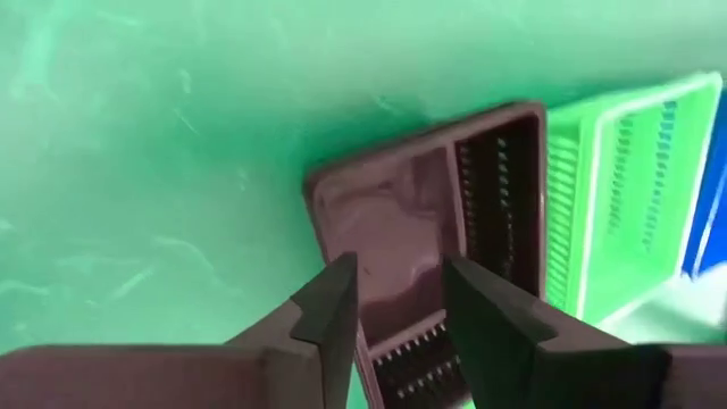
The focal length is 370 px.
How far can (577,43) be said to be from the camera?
0.803 feet

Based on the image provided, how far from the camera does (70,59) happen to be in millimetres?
134

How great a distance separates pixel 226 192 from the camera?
6.85 inches

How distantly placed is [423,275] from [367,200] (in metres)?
0.07

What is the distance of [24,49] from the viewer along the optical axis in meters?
0.13

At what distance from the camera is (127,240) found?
6.33 inches

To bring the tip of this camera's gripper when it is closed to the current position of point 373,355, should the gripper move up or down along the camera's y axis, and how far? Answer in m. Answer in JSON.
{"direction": "down", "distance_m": 0.075}

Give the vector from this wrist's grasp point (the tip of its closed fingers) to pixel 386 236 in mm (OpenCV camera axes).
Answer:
(2, -2, 105)

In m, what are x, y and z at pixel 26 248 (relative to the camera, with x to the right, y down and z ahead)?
(-0.135, 0.016, 0.145)

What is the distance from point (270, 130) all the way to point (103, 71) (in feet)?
0.22

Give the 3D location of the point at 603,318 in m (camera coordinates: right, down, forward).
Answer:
(0.171, 0.080, 0.263)

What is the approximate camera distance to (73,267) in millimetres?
154

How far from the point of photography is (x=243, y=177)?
0.17 metres

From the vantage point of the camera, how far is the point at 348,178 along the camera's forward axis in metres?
0.19

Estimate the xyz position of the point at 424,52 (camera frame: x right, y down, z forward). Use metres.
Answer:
(0.031, -0.084, 0.197)

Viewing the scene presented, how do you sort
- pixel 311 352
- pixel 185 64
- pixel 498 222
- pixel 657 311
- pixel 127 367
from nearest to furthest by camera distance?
1. pixel 127 367
2. pixel 311 352
3. pixel 185 64
4. pixel 498 222
5. pixel 657 311

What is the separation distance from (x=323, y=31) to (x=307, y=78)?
23 millimetres

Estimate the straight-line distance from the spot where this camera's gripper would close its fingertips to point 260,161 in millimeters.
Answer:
100

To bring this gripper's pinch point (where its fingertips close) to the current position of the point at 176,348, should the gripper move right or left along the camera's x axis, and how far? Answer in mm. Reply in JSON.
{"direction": "left", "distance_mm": 29}

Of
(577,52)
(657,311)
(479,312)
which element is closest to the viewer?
(479,312)

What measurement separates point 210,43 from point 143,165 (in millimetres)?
58

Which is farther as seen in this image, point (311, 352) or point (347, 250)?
point (347, 250)

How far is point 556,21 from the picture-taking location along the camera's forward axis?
0.757 feet

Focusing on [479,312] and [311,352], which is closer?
[311,352]

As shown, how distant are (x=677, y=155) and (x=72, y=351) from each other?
0.32 meters

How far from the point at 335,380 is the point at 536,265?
15.8 cm

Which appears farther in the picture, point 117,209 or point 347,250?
point 347,250
